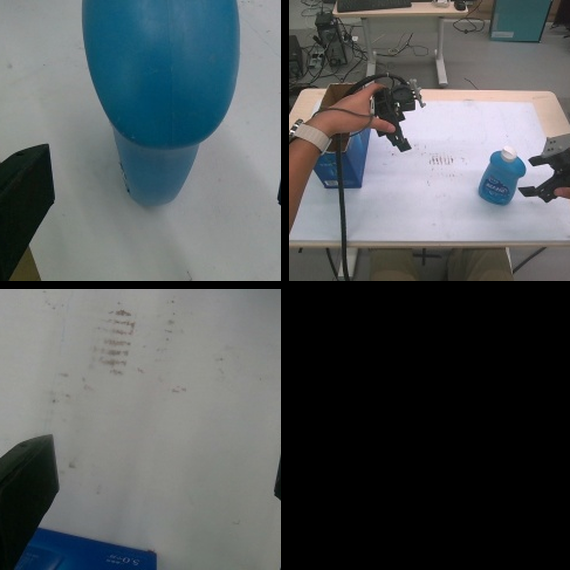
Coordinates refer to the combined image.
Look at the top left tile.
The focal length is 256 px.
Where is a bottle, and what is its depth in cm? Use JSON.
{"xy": [159, 88], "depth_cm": 7.3}
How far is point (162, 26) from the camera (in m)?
0.069
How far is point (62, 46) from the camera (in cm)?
28.5
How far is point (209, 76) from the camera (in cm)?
7.3
